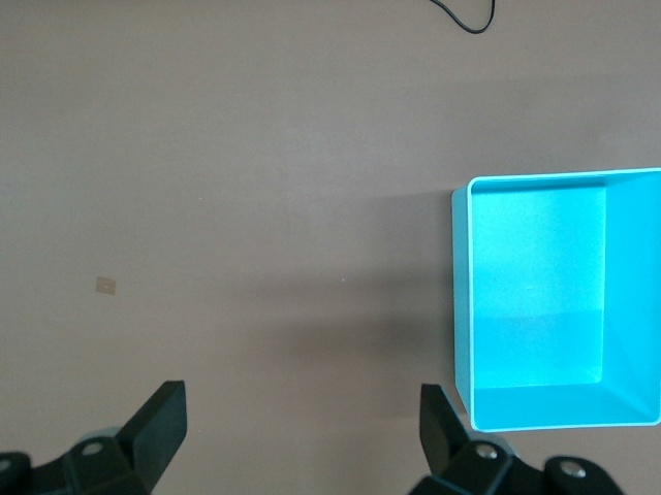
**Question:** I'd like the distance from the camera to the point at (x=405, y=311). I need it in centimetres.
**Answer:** 58.9 centimetres

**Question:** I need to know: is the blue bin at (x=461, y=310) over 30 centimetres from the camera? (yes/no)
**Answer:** yes

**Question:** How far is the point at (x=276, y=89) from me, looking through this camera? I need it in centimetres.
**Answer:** 56.2 centimetres

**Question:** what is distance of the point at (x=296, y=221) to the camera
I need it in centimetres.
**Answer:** 57.9 centimetres

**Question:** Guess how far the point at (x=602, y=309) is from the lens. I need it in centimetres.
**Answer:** 58.3 centimetres

